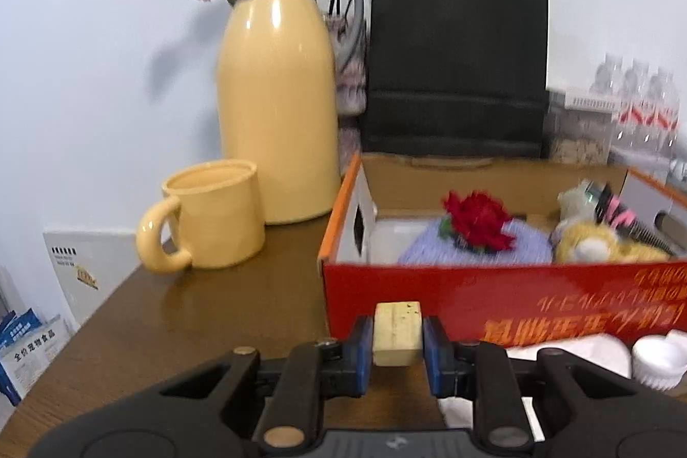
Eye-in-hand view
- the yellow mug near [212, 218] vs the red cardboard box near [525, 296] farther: the yellow mug
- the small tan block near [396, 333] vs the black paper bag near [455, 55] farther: the black paper bag
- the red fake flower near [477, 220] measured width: 45 millimetres
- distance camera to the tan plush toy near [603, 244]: 247 millimetres
